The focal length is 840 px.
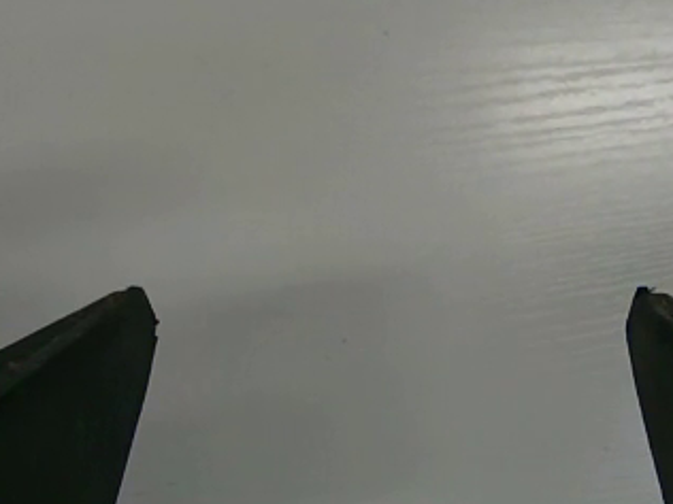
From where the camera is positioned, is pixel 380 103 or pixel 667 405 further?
pixel 380 103

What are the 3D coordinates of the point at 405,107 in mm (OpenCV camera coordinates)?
(22, -47, 266)

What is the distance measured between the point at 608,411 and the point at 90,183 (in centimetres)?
18.5

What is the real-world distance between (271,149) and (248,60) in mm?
29

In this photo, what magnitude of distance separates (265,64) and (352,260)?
68 mm

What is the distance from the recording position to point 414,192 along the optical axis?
26.9 cm

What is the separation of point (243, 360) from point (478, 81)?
0.386 ft

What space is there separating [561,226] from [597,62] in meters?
0.06

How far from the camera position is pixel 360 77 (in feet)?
0.87

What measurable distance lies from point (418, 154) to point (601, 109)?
0.204 ft

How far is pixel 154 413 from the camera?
279mm

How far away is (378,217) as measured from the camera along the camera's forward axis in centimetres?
27.0

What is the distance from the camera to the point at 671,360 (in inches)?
4.76

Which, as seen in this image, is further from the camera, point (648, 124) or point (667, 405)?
point (648, 124)

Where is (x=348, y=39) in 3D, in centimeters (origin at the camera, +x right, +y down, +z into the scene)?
(0.4, -6.8, 26.4)

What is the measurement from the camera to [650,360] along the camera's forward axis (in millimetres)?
134

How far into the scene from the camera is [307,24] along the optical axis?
26.4 centimetres

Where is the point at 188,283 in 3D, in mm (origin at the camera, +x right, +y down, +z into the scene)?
(-47, 10, 274)

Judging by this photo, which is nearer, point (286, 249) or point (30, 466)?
point (30, 466)

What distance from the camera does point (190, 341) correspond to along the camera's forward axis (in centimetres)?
27.6

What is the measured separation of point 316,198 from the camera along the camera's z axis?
270 mm
